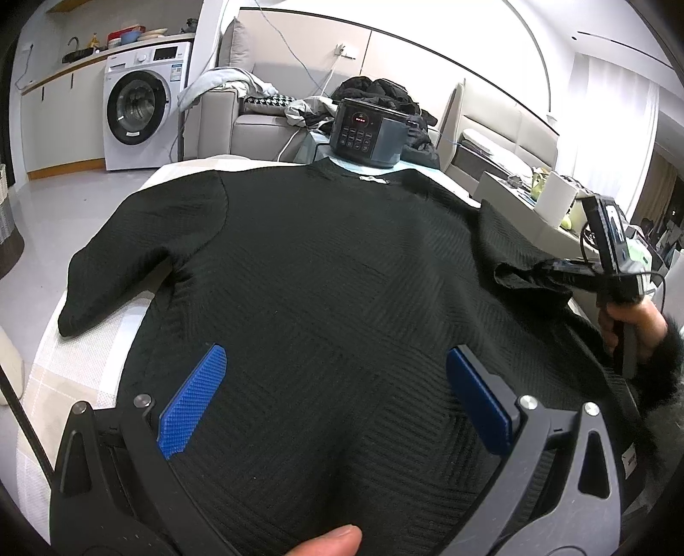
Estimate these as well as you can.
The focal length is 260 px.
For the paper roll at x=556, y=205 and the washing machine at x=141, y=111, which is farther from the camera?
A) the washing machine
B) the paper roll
A
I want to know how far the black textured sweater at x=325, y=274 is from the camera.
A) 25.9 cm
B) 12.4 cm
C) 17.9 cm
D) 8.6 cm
A
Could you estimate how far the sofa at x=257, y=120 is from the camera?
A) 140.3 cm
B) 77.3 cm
A
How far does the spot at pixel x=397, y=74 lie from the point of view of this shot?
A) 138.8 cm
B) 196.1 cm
B
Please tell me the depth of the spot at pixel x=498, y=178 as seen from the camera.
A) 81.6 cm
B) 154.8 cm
A
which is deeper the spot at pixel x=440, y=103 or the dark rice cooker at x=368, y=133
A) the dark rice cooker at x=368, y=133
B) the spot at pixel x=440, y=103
B
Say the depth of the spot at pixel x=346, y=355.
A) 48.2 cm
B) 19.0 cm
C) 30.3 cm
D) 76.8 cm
B
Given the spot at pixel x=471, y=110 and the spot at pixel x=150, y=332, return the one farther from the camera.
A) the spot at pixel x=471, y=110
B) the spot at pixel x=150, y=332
A
